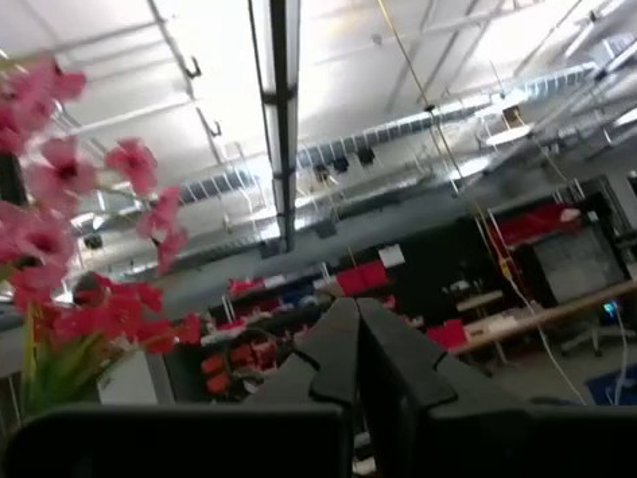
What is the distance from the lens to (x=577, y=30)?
3.945 m

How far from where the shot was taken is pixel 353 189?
16.833 ft

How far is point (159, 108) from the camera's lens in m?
3.107

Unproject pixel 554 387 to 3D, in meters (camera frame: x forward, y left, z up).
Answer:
(3.525, -1.912, -1.203)

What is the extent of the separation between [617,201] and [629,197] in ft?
0.440

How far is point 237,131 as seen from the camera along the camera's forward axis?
369.0 centimetres

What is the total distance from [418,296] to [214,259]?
7.862 feet

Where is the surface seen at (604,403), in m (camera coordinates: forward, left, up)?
(2.558, -1.682, -0.969)

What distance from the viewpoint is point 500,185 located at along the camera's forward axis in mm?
5155

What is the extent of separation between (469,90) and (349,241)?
204.8cm

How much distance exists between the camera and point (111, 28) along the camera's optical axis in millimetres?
2392

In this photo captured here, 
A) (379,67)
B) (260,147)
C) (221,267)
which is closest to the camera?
(379,67)

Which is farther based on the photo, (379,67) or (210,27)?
(379,67)

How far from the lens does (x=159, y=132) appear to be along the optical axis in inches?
133.53

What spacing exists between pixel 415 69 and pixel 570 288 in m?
2.218

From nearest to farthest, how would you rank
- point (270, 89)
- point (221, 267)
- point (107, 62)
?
point (270, 89) → point (107, 62) → point (221, 267)

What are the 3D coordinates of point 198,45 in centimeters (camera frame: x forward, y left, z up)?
(269.5, 75.3, 121.5)

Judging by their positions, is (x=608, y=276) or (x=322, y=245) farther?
(x=322, y=245)

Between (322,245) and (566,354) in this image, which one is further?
(322,245)

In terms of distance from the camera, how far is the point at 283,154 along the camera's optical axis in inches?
123.31

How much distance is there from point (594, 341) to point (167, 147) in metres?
4.384

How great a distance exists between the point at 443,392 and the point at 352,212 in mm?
5183

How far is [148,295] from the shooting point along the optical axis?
42.9 cm
